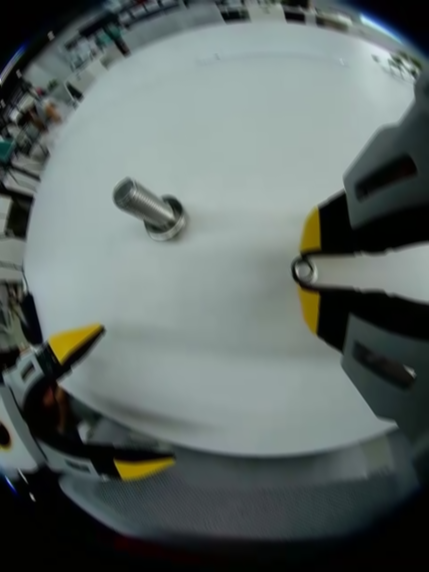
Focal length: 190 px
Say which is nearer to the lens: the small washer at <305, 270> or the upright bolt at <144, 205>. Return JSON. {"value": "upright bolt"}
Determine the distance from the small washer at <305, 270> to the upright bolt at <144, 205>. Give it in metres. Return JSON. {"value_m": 0.117}
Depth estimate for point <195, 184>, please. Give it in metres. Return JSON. {"value_m": 0.152}
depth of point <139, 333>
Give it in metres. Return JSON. {"value_m": 0.163}
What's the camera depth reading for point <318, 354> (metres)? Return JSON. {"value_m": 0.124}
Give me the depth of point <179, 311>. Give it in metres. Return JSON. {"value_m": 0.153}
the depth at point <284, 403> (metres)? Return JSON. {"value_m": 0.128}
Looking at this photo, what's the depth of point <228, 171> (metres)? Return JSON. {"value_m": 0.145}
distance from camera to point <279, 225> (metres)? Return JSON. {"value_m": 0.134}
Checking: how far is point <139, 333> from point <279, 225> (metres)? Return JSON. {"value_m": 0.153}
